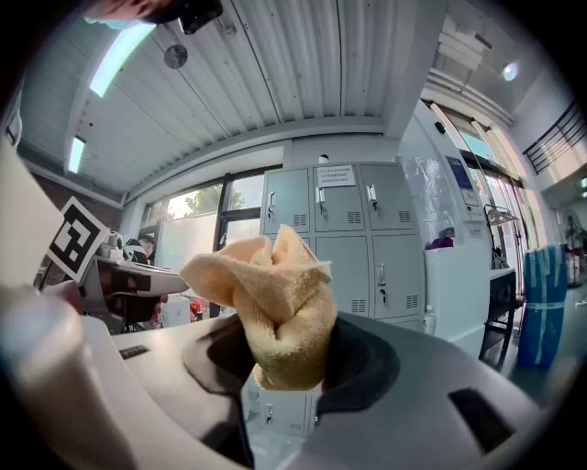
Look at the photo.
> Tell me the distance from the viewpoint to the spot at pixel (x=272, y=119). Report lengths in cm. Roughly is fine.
140 cm
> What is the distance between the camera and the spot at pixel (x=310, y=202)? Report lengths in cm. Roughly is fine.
75 cm
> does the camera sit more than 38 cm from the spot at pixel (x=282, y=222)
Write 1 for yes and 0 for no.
1
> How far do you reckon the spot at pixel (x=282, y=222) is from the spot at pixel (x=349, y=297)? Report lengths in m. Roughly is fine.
0.51 m
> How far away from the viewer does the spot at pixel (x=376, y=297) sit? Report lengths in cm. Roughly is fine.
57 cm
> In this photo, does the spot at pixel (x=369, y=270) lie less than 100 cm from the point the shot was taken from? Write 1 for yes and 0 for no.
1
